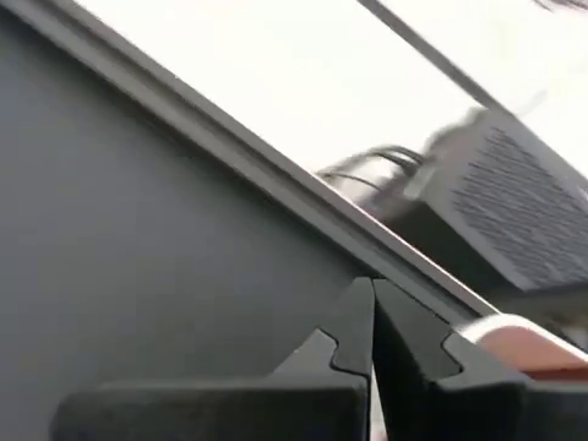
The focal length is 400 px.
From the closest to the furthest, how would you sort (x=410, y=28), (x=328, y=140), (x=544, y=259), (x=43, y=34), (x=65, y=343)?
(x=65, y=343)
(x=43, y=34)
(x=544, y=259)
(x=328, y=140)
(x=410, y=28)

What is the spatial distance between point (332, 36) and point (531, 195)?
0.917 metres

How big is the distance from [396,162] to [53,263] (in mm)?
725

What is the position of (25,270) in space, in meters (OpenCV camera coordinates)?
(-0.101, 0.019, 0.159)

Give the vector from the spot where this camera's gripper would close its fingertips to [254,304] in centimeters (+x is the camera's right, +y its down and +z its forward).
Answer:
(-3.9, 1.8, 7.1)

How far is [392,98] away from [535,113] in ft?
2.139

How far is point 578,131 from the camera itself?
4.971 feet

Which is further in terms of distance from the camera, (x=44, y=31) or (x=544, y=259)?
(x=544, y=259)

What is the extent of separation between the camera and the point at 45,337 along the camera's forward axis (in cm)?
15.6

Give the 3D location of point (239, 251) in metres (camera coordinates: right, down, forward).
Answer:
(-0.024, 0.014, 0.182)

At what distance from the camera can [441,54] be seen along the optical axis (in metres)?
1.402

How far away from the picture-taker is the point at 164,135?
0.613 ft

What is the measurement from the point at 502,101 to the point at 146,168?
1.575 metres

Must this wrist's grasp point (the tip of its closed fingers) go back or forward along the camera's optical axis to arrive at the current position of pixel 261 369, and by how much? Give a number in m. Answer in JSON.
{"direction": "forward", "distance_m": 0.064}

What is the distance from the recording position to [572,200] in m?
0.621

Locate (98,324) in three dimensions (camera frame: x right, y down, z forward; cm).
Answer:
(-7.5, 4.0, 16.1)

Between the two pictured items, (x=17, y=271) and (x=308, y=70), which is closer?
(x=17, y=271)

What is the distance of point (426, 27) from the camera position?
1.414m

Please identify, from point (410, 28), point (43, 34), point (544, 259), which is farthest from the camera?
point (410, 28)

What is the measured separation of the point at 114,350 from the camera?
6.30 inches

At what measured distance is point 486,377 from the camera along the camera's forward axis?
5.4 cm

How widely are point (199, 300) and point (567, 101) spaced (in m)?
1.890

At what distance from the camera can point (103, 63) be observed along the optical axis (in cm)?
17.3

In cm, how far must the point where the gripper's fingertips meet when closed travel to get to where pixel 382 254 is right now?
8.1

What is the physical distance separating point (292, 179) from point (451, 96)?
1.368m

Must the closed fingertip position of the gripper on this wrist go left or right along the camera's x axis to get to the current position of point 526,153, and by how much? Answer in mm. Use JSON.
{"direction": "right", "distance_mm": 362}

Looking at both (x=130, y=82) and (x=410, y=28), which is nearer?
(x=130, y=82)
